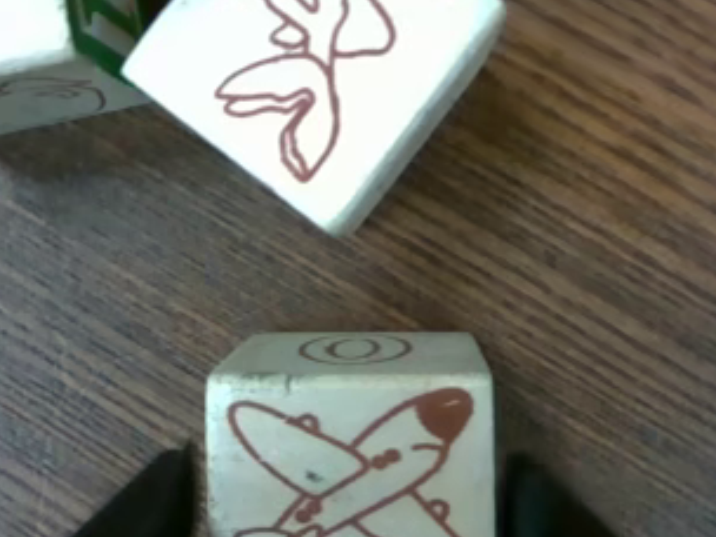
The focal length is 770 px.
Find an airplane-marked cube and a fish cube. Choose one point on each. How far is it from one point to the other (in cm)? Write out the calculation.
Airplane-marked cube: at (347, 422), depth ≈ 7.8 cm
Fish cube: at (316, 45), depth ≈ 8.0 cm
Gap in the image plane ≈ 3.9 cm
Depth gap = 8.0 - 7.8 = 0.2 cm
Straight-line distance = √(gap in the image plane² + depth gap²) = √(3.9² + 0.2²) = 3.9 cm
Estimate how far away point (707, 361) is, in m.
0.106
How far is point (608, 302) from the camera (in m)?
0.107
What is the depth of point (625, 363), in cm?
10.7
